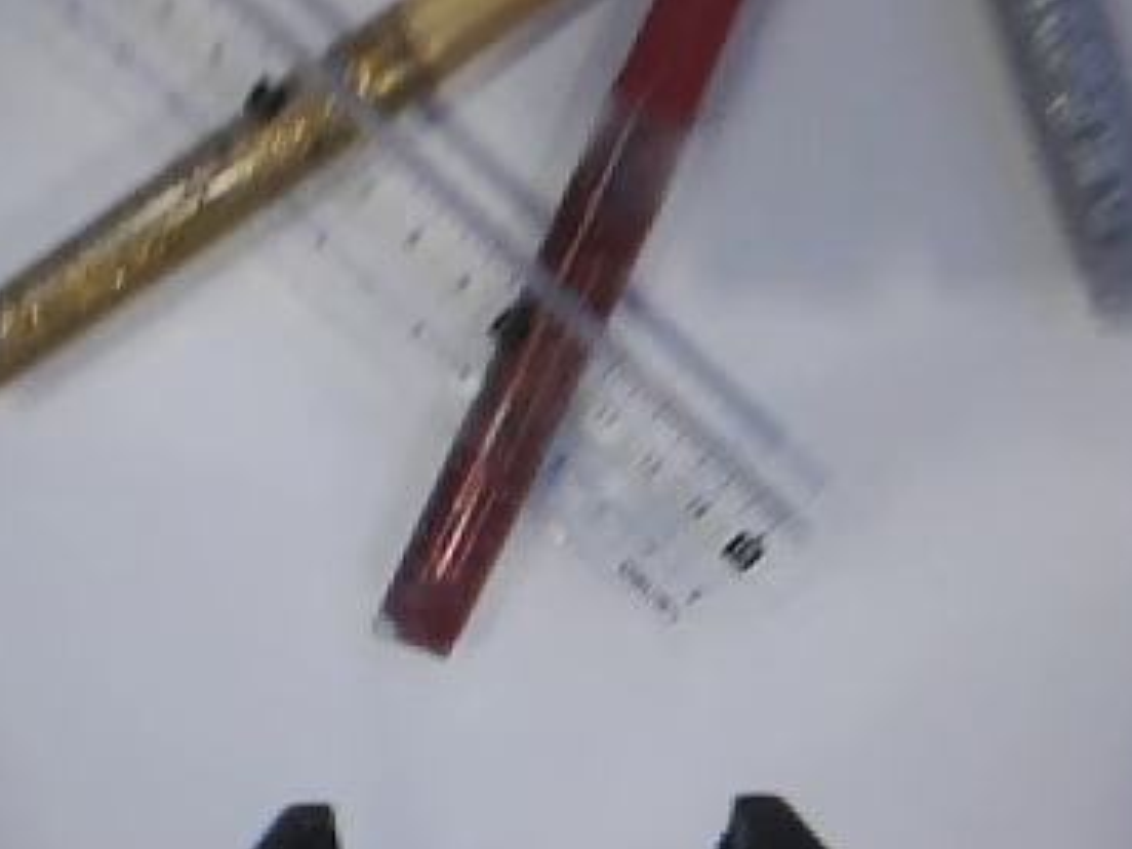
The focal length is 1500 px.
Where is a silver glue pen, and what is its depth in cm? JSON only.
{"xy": [1059, 63], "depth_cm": 21.5}
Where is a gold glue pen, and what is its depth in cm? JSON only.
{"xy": [269, 139], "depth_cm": 22.8}
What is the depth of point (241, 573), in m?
0.260
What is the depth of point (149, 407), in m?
0.255
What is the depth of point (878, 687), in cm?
24.9
